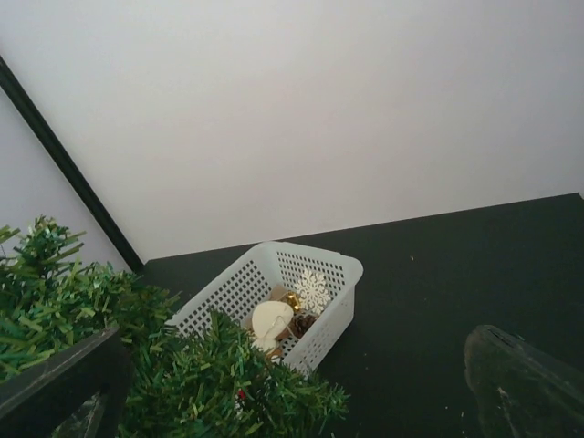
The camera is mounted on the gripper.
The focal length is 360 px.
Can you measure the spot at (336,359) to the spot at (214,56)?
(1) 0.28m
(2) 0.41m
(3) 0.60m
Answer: 3
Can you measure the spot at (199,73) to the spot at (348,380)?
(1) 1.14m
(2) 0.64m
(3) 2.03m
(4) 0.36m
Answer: 2
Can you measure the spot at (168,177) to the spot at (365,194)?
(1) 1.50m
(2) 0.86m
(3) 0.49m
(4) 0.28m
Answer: 3
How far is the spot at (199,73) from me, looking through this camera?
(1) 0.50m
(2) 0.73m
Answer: 2
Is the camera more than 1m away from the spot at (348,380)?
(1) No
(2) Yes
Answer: 1
